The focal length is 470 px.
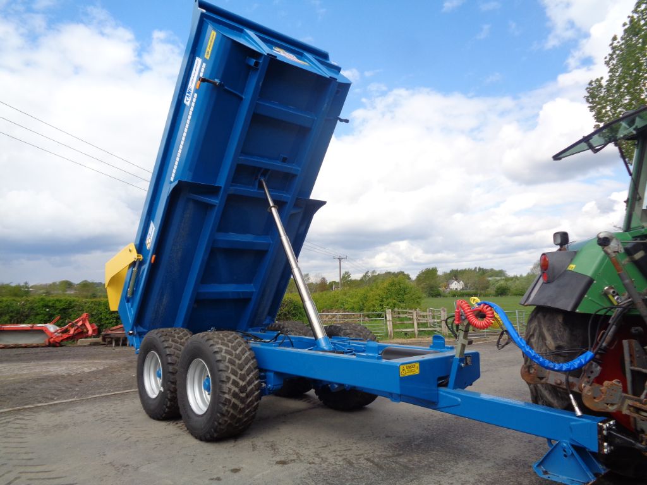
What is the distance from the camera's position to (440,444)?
454cm

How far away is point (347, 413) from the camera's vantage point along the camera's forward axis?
5.80 meters

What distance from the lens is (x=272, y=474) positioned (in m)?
3.83

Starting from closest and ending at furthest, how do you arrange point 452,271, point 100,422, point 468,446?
point 468,446, point 100,422, point 452,271

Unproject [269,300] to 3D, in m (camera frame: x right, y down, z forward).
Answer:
(-0.78, 0.84, 6.82)

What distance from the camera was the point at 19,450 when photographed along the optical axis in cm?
447

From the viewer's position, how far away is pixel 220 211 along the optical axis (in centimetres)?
538

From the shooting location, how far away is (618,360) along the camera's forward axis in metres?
2.87

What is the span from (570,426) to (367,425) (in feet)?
9.25

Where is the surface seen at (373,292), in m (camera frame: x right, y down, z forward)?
(2.55, 2.52, 23.83)

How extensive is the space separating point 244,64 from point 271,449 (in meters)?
3.92

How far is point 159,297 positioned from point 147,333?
47 centimetres

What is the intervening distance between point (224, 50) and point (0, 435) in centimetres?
473

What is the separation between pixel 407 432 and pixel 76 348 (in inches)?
484

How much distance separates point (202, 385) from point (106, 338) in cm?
1173

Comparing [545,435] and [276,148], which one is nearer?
[545,435]

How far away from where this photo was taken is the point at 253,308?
659 centimetres

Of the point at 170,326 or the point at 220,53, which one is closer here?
the point at 220,53

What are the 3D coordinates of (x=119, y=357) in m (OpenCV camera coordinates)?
(-5.02, 2.83, 11.53)

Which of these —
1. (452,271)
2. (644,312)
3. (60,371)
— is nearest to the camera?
(644,312)

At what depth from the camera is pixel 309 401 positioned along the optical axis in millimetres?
6543

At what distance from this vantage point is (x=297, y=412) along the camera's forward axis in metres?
5.89

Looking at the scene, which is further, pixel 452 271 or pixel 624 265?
pixel 452 271
